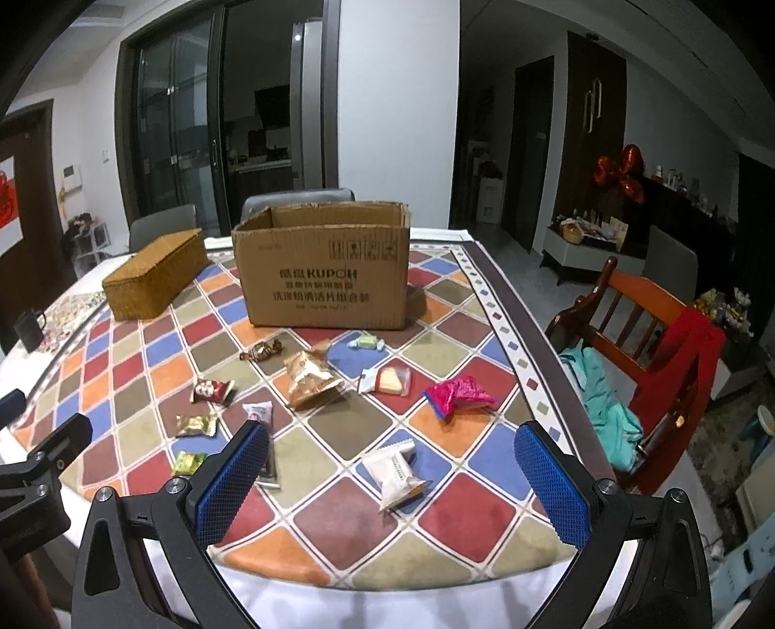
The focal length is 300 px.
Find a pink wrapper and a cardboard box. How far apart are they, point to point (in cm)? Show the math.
Pink wrapper: at (453, 394), depth ~ 28.4 cm
Cardboard box: at (316, 265), depth ~ 35.0 cm
Gap across the image ~ 20.9 cm
Depth gap = 35.0 - 28.4 = 6.6 cm
Distance = sqrt(gap across the image**2 + depth gap**2) = sqrt(20.9**2 + 6.6**2) = 21.9 cm
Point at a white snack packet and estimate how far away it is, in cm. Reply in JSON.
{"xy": [386, 464], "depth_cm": 22.9}
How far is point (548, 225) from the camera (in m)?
2.25
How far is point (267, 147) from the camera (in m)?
2.99
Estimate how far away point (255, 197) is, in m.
0.79
